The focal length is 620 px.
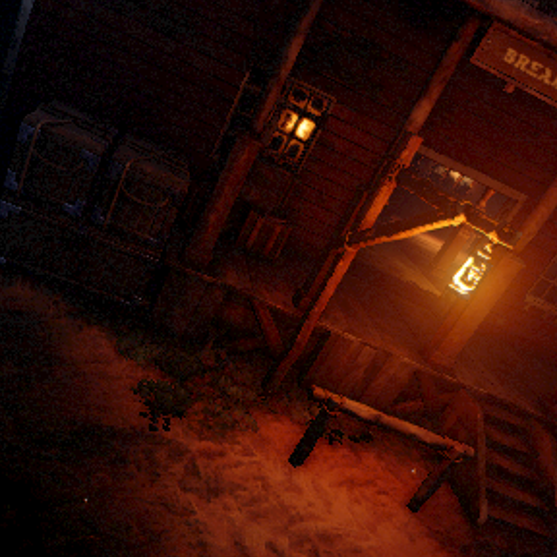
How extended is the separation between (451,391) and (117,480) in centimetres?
558

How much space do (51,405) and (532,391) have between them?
24.5ft

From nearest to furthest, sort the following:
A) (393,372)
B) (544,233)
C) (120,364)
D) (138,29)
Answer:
(120,364) → (393,372) → (138,29) → (544,233)

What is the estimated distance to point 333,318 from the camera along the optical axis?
856 cm

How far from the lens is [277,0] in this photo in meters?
9.56

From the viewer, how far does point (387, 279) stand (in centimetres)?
1243

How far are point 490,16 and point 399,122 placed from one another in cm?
345

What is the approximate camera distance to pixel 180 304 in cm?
790

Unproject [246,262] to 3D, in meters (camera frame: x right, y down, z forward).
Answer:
(-0.50, -0.19, 9.00)

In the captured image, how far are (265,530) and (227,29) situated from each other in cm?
719

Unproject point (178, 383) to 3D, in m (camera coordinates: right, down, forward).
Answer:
(-1.12, 1.19, 6.72)

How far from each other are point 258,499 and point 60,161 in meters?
4.53

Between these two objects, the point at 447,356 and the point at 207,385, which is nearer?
the point at 207,385

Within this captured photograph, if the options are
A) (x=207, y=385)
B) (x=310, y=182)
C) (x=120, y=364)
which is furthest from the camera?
(x=310, y=182)

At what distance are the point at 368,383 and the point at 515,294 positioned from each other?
439 cm

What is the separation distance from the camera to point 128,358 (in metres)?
6.95

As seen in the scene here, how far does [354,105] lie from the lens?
10206mm

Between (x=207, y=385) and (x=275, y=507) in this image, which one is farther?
(x=207, y=385)

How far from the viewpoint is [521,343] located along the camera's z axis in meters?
12.1

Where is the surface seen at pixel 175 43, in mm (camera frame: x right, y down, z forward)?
(-1584, -3357, 9522)

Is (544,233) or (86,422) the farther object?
(544,233)

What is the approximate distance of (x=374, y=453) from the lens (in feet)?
25.6

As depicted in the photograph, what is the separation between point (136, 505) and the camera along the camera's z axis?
483cm
